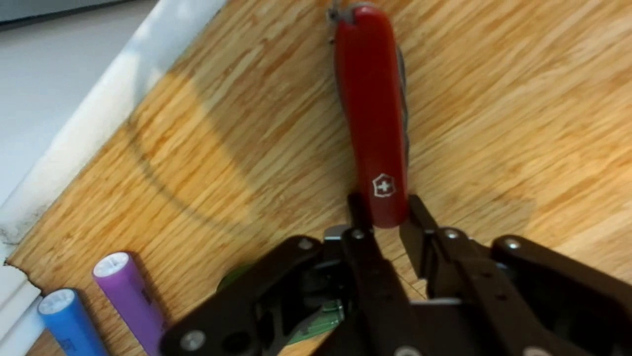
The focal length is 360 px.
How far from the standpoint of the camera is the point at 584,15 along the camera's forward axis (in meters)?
0.129

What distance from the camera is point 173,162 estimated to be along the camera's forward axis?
0.535 ft

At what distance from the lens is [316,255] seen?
116 mm

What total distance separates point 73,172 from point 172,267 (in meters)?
0.069

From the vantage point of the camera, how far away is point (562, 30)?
5.18 inches

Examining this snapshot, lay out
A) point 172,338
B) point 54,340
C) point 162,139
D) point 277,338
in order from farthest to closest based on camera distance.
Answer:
point 54,340 > point 162,139 > point 277,338 > point 172,338

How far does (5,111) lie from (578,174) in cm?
34.7

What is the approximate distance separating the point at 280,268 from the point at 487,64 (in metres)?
0.108

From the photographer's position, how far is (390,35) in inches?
4.46

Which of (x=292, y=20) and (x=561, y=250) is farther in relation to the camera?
(x=561, y=250)

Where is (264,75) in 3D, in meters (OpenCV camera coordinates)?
(-0.021, -0.040, 0.141)

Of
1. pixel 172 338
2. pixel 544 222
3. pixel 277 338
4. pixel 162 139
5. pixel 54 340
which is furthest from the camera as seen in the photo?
pixel 54 340

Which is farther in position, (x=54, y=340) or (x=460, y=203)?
(x=54, y=340)

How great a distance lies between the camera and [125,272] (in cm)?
18.2

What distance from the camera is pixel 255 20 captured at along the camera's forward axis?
0.131 metres

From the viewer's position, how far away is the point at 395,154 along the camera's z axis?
137 millimetres

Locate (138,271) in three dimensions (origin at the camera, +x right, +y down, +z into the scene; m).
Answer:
(-0.099, 0.051, 0.201)

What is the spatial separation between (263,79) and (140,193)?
0.273ft

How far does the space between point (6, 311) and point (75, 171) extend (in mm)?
86

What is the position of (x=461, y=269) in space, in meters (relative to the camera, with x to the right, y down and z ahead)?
(0.039, 0.025, 0.099)

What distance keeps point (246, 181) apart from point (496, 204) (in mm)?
120

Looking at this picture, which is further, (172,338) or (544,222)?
(544,222)

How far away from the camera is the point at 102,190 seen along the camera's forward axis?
17.1 cm
